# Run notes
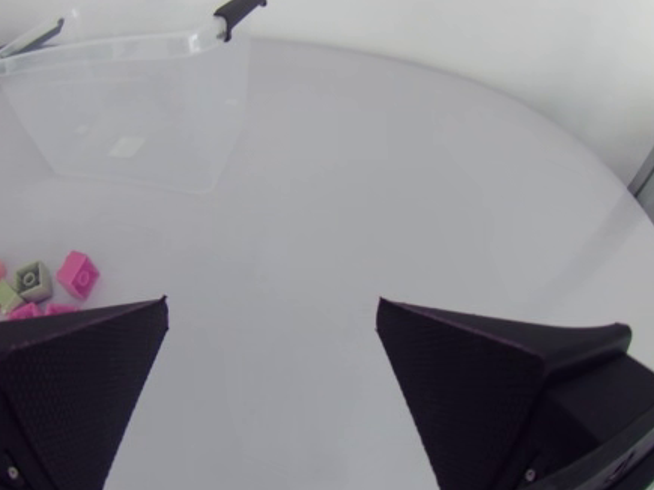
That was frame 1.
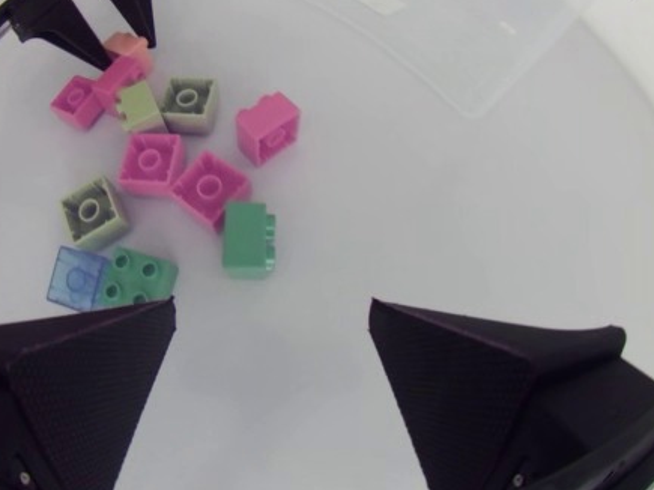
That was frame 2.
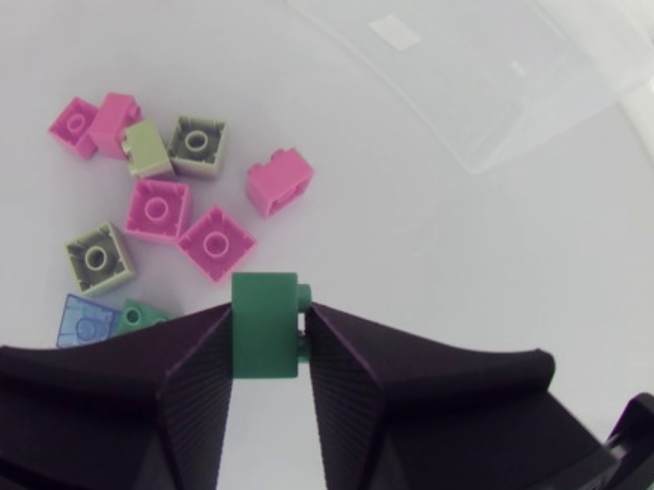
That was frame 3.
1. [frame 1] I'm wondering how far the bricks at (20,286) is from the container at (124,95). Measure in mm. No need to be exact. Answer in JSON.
{"answer_mm": 201}
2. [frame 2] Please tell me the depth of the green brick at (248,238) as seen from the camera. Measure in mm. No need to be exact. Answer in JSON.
{"answer_mm": 152}
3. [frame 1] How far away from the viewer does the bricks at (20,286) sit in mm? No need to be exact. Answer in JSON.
{"answer_mm": 217}
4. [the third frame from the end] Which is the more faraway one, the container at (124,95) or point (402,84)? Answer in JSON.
{"answer": "point (402,84)"}
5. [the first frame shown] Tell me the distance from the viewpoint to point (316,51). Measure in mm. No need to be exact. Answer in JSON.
{"answer_mm": 588}
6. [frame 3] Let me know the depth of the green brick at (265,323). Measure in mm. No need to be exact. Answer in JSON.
{"answer_mm": 92}
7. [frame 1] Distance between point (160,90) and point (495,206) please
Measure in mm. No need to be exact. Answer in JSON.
{"answer_mm": 372}
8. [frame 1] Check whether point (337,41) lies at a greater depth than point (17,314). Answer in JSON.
{"answer": true}
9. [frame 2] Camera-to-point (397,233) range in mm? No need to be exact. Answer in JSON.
{"answer_mm": 197}
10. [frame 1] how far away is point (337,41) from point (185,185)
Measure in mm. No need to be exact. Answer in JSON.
{"answer_mm": 473}
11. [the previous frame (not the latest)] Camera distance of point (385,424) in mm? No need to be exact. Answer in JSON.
{"answer_mm": 166}
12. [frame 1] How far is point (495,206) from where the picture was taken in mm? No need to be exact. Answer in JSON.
{"answer_mm": 375}
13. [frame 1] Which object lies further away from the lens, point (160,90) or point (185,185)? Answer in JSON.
{"answer": "point (185,185)"}
